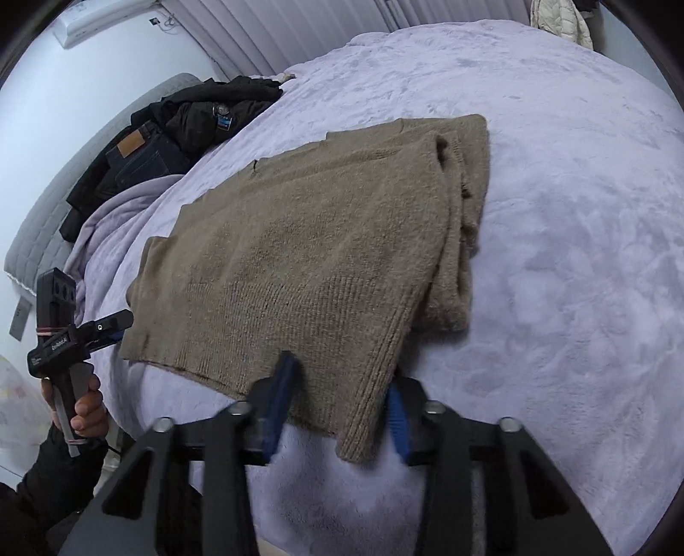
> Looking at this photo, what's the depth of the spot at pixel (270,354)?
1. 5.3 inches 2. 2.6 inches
1. 5.3 inches
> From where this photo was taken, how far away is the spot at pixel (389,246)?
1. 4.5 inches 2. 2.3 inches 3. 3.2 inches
1. 4.5 inches
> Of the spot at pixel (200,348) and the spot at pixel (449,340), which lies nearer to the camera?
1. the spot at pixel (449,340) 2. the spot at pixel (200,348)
1. the spot at pixel (449,340)
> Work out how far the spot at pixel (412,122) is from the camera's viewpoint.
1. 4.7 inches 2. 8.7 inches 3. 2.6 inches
2. 8.7 inches
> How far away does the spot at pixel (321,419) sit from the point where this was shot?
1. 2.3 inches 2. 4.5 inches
2. 4.5 inches
